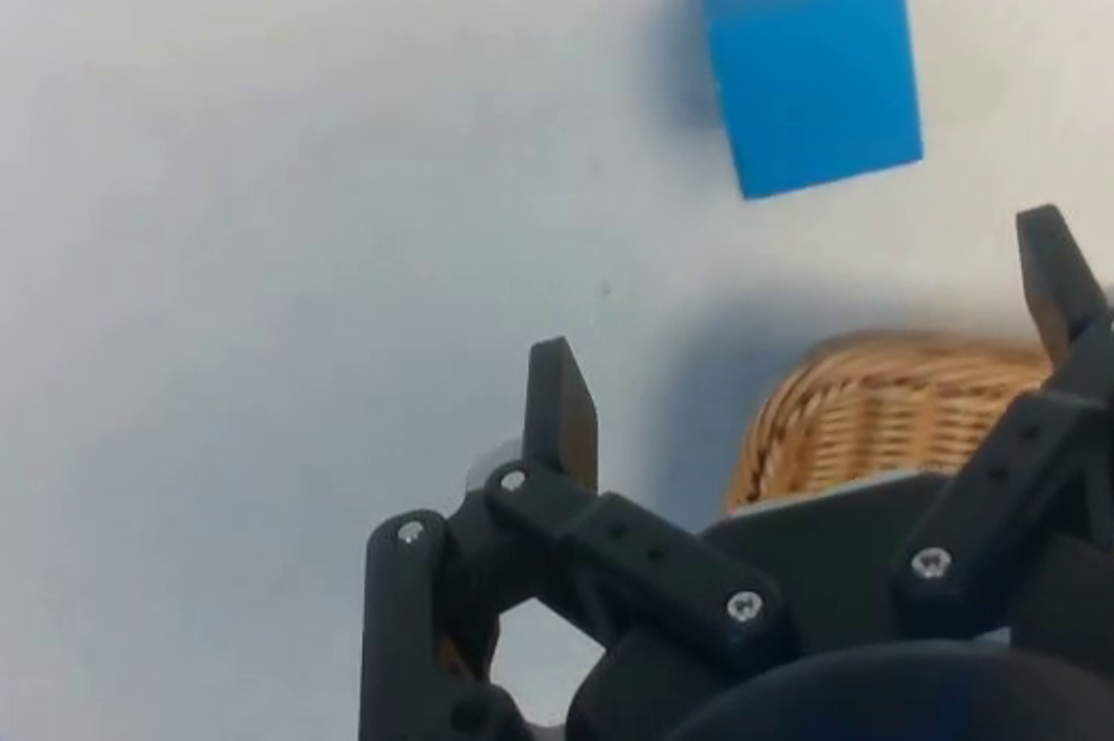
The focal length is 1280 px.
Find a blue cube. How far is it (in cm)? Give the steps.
Location: (807, 32)
Endpoints: (717, 79), (911, 53)
Apparent size = √((911 − 717)² + (79 − 53)²) = 196 px
True size ≈ 4.7 cm
Depth = focal length × true size ÷ apparent size = 1280 × 4.7 ÷ 196 = 30.7 cm
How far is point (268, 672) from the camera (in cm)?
53.1
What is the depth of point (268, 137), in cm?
38.0
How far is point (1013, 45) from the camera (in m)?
0.36
